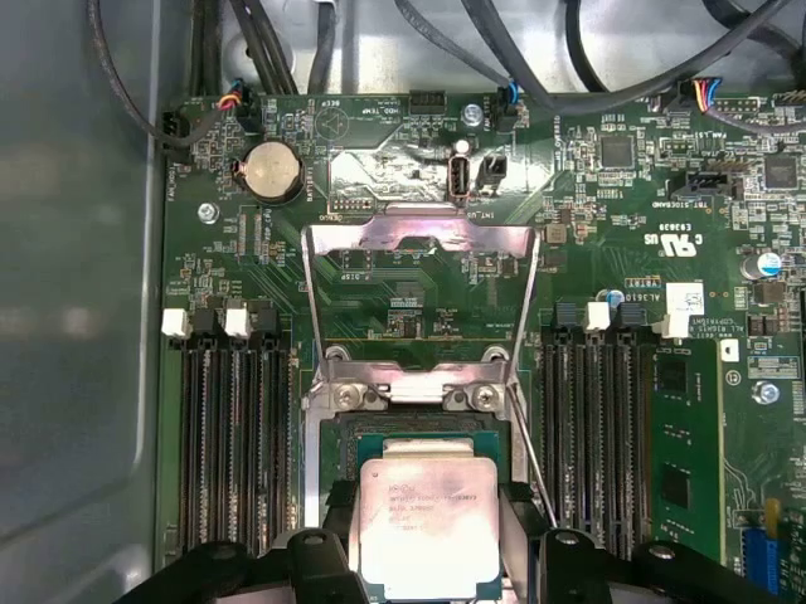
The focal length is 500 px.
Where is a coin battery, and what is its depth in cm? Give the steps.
Location: (273, 170)
Edge pixels: (248, 149), (296, 197)
Apparent span = √((296 − 248)² + (197 − 149)²) = 68 px
True span ≈ 2.3 cm
Depth = focal length × true span / apparent span = 500 × 2.3 / 68 = 16.9 cm
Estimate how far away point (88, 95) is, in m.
0.141
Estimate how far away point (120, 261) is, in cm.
15.7
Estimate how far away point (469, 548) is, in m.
0.153
